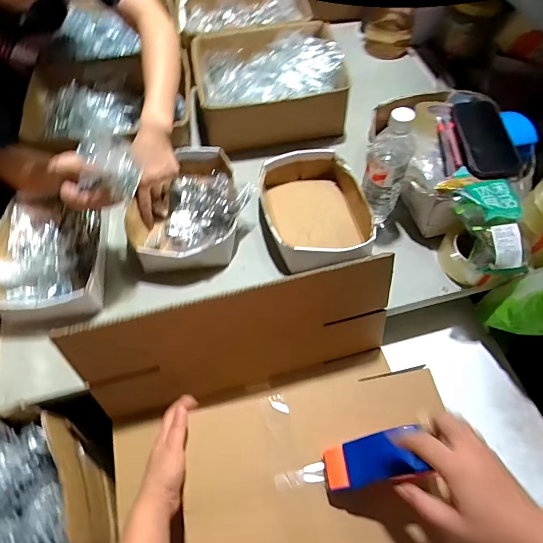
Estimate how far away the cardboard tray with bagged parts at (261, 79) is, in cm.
91.1
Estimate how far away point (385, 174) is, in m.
0.662
